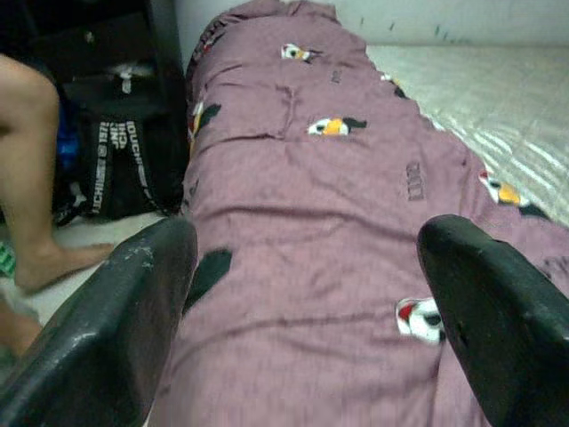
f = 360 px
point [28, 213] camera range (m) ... 0.819
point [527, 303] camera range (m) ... 0.060
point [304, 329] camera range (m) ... 0.358
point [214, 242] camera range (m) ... 0.492
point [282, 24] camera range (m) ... 1.165
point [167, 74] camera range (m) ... 1.067
